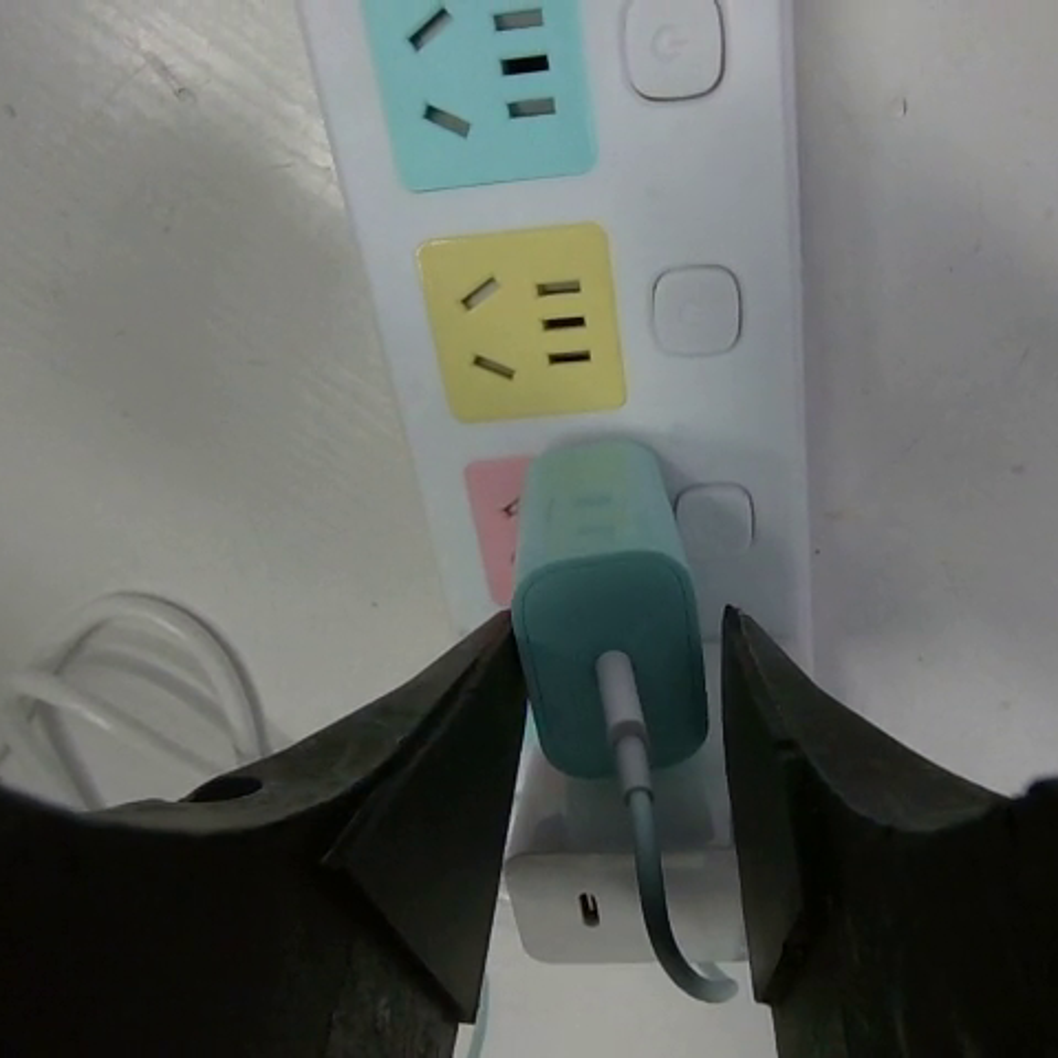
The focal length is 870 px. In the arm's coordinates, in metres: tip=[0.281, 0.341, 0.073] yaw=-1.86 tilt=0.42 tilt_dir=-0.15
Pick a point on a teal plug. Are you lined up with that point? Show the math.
Teal plug: pixel (602, 567)
Where the gripper would land: (621, 632)
Gap right in the image ≈ -0.001 m
Gap up in the image ≈ 0.022 m
Image right, in the arm's axes = (cos(yaw), sin(yaw)) = (cos(-1.86), sin(-1.86)) = (-0.285, -0.958)
Image up, in the arm's axes = (-sin(yaw), cos(yaw)) = (0.958, -0.285)
Move = gap right · image right + gap up · image up = -0.001 · (-0.285, -0.958) + 0.022 · (0.958, -0.285) = (0.021, -0.005) m
Target = tip + move = (0.281, 0.341) + (0.021, -0.005) = (0.302, 0.336) m
Distance to move = √(0.021² + (-0.005)²) = 0.022 m
Lined up (within 0.02 m)? 0.022 ≥ 0.02, so no
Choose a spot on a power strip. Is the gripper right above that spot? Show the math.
Power strip: pixel (569, 170)
Where the gripper would land: (621, 632)
Gap right in the image ≈ -0.010 m
Gap up in the image ≈ 0.072 m
Image right, in the arm's axes = (cos(yaw), sin(yaw)) = (cos(-1.86), sin(-1.86)) = (-0.285, -0.958)
Image up, in the arm's axes = (-sin(yaw), cos(yaw)) = (0.958, -0.285)
Move = gap right · image right + gap up · image up = -0.010 · (-0.285, -0.958) + 0.072 · (0.958, -0.285) = (0.072, -0.011) m
Target = tip + move = (0.281, 0.341) + (0.072, -0.011) = (0.353, 0.330) m
Distance to move = √(0.072² + (-0.011)²) = 0.073 m
Lined up (within 0.02 m)? 0.073 ≥ 0.02, so no
